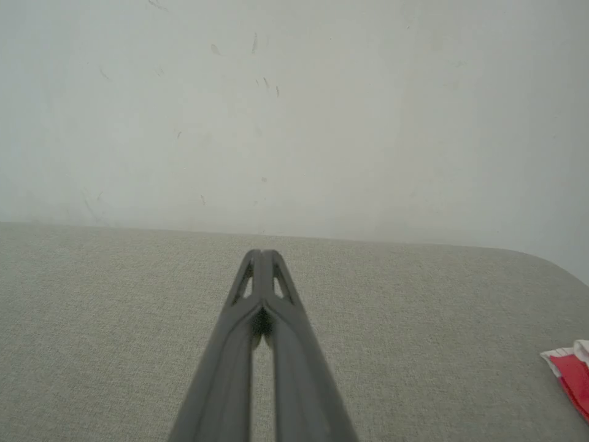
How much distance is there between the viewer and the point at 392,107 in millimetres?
478

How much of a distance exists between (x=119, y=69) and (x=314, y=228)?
44.0cm

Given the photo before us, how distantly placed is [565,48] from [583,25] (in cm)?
3.2

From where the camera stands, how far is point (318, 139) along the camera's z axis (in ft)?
1.67

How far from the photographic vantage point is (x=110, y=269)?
34.2cm

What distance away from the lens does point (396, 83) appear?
459mm

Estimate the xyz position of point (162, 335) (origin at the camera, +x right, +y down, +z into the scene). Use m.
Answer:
(-0.119, 0.104, 0.263)

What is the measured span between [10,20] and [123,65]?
19.9 centimetres

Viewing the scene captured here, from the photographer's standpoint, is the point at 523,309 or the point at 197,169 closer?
the point at 523,309

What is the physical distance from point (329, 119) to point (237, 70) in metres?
0.16

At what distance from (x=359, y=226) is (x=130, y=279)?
0.41m

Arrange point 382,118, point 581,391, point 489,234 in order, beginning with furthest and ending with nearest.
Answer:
point 489,234, point 382,118, point 581,391

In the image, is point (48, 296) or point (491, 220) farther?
point (491, 220)

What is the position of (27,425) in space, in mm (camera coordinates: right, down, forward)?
(-185, 144, 185)

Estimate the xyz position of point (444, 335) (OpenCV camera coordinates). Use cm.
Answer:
(13.9, 10.6, 29.2)

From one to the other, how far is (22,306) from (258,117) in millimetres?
402

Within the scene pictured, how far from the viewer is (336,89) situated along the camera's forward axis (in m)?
0.47

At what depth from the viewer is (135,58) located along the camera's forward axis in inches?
17.66

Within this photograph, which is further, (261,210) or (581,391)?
(261,210)

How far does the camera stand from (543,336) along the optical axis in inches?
11.90

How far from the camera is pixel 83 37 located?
0.43m

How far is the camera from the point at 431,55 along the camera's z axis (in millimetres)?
438

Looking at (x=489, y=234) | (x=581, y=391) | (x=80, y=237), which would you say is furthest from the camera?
(x=489, y=234)
